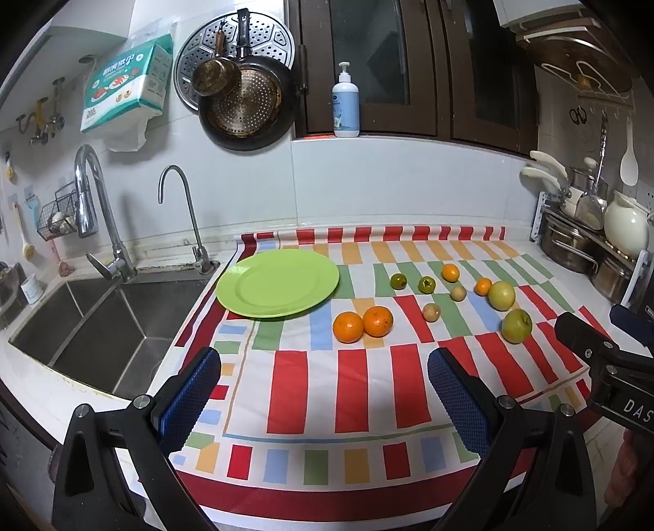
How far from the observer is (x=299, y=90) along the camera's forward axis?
0.473m

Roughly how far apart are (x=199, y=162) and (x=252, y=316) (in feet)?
1.360

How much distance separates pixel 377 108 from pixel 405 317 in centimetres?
49.9

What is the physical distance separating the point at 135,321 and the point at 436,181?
912 mm

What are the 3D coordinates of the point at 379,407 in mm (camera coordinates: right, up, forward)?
(59, -138, 237)

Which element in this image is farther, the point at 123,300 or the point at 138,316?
the point at 138,316

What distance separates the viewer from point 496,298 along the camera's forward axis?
13.47 inches

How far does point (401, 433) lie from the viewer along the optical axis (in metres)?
0.207

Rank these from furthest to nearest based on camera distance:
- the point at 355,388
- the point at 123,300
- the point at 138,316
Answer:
1. the point at 138,316
2. the point at 123,300
3. the point at 355,388

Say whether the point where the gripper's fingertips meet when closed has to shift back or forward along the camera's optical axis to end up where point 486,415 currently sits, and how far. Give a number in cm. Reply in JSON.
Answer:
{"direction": "back", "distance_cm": 7.2}

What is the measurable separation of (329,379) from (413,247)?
0.399 m

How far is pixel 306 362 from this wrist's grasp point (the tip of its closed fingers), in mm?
183

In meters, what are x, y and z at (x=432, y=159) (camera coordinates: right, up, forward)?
(0.259, 0.283, 0.512)

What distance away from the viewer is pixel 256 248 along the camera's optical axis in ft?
1.971

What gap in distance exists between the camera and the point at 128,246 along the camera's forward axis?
0.601 meters

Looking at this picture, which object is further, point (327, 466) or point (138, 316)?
point (138, 316)

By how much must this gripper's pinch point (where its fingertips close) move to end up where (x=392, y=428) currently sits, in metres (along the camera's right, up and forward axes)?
(0.069, -0.117, 0.082)

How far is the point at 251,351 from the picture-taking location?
1.030ft

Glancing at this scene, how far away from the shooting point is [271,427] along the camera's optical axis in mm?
222

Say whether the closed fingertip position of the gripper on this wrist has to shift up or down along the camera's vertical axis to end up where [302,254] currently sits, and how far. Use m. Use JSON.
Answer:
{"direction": "up", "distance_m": 0.083}

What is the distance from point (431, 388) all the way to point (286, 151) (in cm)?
52.4

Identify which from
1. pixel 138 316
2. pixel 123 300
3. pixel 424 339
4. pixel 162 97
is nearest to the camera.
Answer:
pixel 424 339

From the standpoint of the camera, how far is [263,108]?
41.4 centimetres

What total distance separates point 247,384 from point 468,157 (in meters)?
0.665

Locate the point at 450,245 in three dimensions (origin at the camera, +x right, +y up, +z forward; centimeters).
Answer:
(31.6, 8.1, 56.8)

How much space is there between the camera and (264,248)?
59.8cm

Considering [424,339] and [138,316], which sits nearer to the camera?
[424,339]
